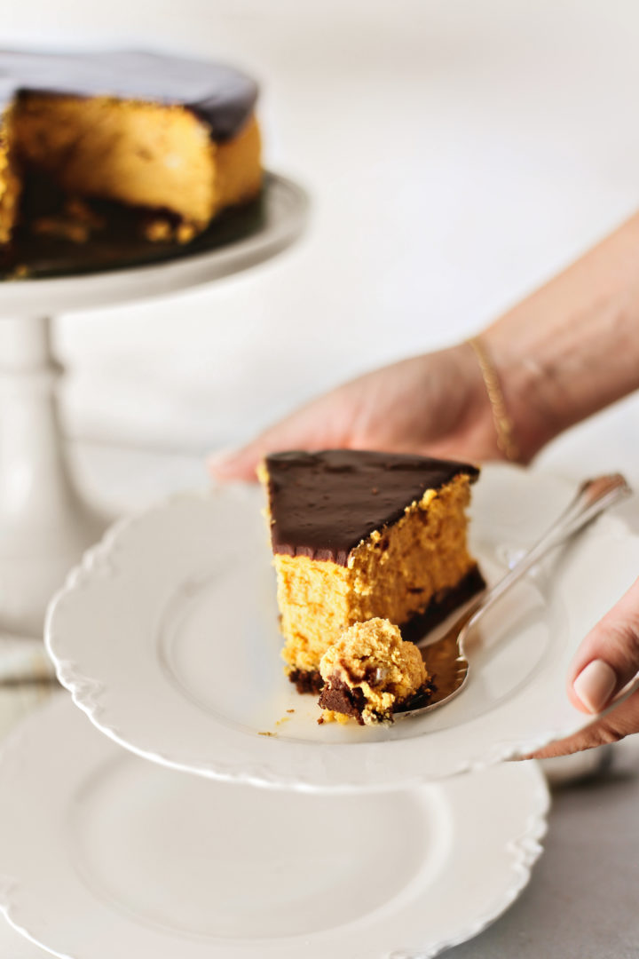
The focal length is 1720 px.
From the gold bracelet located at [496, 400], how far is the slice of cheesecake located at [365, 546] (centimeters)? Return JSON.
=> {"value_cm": 21.3}
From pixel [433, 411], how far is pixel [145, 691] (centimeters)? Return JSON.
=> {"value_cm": 23.8}
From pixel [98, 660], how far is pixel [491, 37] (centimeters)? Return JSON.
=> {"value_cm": 44.6}
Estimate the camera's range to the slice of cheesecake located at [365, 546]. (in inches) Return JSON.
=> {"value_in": 21.6}
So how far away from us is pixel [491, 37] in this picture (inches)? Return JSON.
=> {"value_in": 33.6}
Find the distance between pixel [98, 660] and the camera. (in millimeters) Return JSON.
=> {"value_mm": 539}
